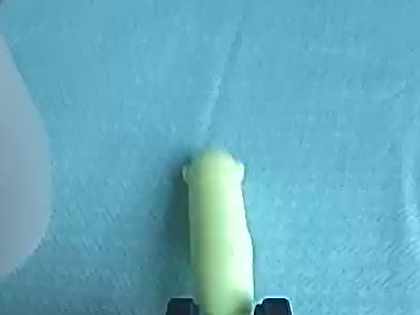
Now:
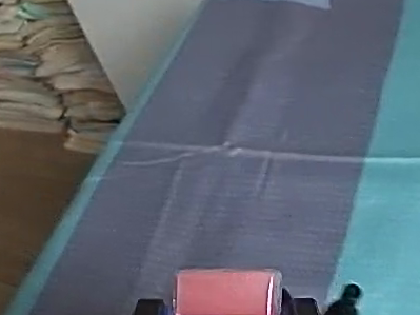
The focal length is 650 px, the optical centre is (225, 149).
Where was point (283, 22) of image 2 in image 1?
out of view
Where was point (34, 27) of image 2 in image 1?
out of view
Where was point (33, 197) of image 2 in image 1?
out of view
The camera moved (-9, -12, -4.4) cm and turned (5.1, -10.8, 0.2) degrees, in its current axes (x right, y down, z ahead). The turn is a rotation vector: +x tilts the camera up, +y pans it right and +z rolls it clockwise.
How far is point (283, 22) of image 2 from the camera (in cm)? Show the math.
Same point in image 1: out of view, so can't triangulate
Depth ~ 48.8 cm
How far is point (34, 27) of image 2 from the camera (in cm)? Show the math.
Same point in image 1: out of view, so can't triangulate
Depth ~ 113.0 cm
